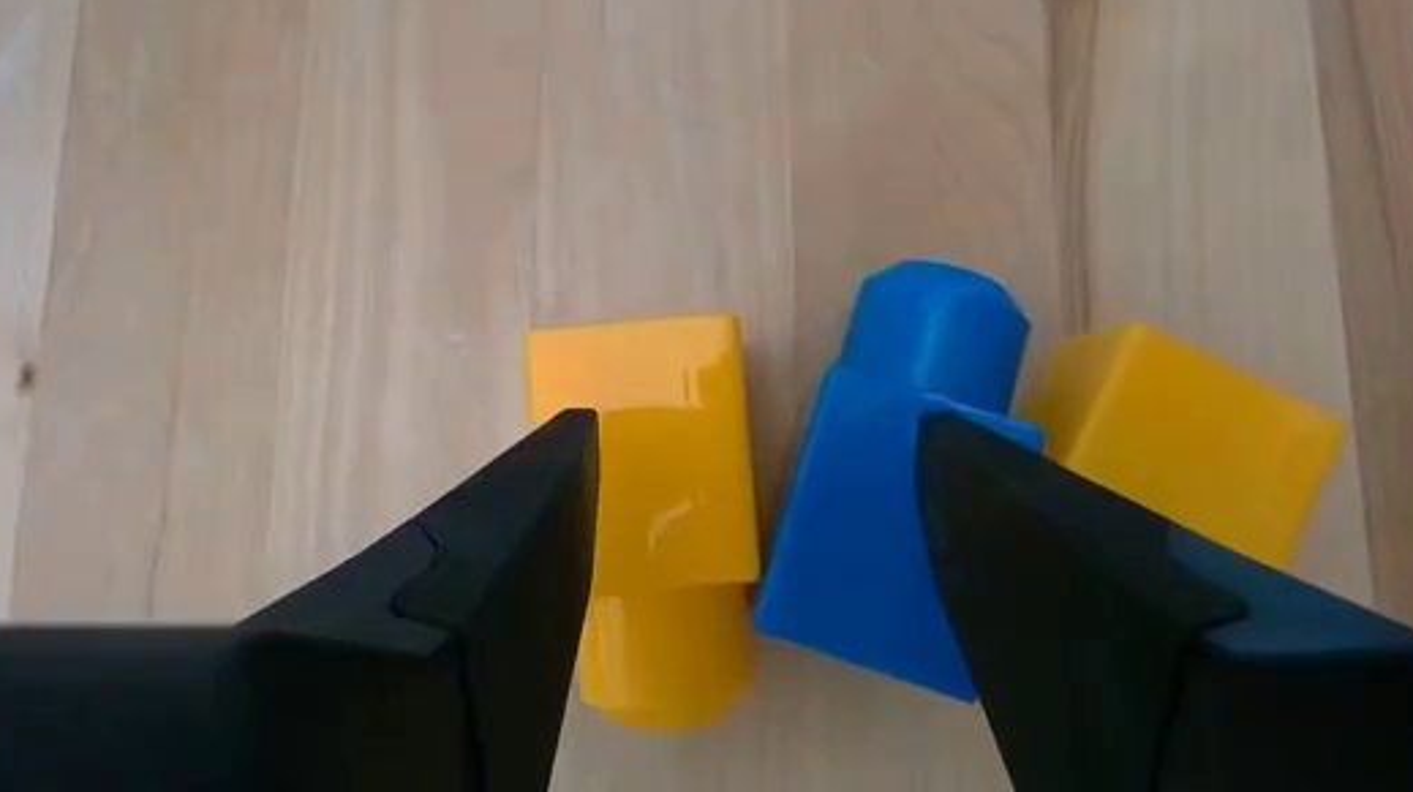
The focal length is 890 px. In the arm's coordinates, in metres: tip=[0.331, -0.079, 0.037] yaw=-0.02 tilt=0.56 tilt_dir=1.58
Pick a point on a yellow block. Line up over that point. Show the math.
Yellow block: pixel (654, 496)
Where the gripper would land: (750, 466)
Error right in the picture: about -0.013 m
Error up in the picture: about -0.004 m
Picture right, in the arm's axes = (cos(yaw), sin(yaw)) = (cos(-0.02), sin(-0.02)) = (1.000, -0.020)
Picture up, in the arm's axes = (-sin(yaw), cos(yaw)) = (0.020, 1.000)
Move = error right * picture right + error up * picture up = -0.013 * (1.000, -0.020) + (-0.004) * (0.020, 1.000) = (-0.013, -0.004) m
Target = tip + move = (0.331, -0.079) + (-0.013, -0.004) = (0.318, -0.083) m
Length of the move = sqrt((-0.013)^2 + (-0.004)^2) = 0.014 m
Lined up to begin with (within 0.02 m)? 0.014 < 0.02, so yes
